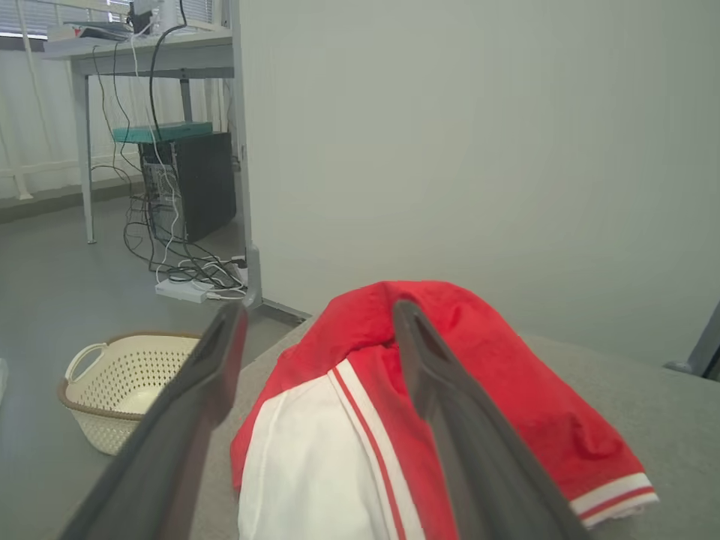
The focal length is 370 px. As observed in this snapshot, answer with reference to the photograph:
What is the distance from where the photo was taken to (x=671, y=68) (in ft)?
1.715

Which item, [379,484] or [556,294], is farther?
[556,294]

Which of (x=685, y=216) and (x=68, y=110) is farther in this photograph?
(x=68, y=110)

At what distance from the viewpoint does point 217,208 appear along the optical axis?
161.9 cm

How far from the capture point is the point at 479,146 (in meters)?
0.663

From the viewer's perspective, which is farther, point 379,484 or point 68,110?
point 68,110

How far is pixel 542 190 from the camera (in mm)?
645

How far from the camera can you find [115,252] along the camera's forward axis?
1.354 meters

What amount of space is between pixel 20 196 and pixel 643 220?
233.8cm

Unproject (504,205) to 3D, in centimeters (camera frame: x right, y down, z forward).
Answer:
(25.1, -11.2, 68.0)

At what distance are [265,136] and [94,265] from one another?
35.24 inches

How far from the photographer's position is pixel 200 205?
4.942 ft

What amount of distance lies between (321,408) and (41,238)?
179.6 centimetres

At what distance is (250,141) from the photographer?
2.869ft

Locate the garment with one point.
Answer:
(506, 397)

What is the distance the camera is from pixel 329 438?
21.8cm

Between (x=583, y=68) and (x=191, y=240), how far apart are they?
1.397 metres

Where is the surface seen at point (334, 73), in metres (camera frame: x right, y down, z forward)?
(-0.052, -0.381, 0.727)
